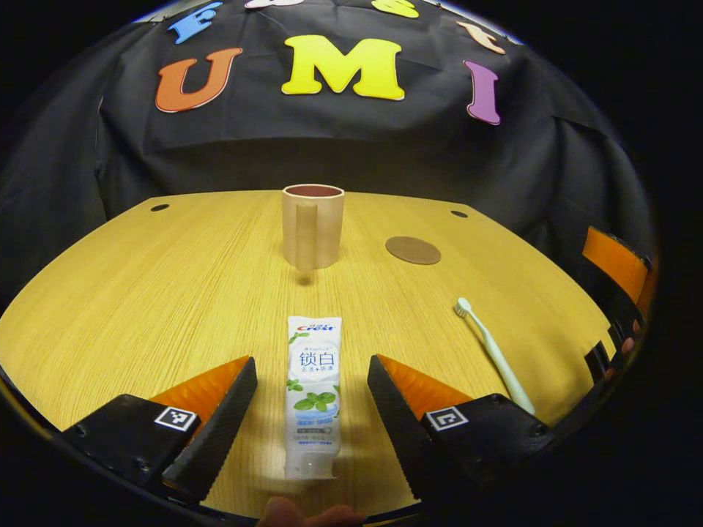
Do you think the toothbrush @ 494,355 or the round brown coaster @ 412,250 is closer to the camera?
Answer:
the toothbrush
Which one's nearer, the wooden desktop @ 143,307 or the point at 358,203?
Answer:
the wooden desktop @ 143,307
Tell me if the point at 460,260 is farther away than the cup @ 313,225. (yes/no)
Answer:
yes
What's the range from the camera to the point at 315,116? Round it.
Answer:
49 centimetres
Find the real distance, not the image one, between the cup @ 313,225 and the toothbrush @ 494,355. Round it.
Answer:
22 centimetres
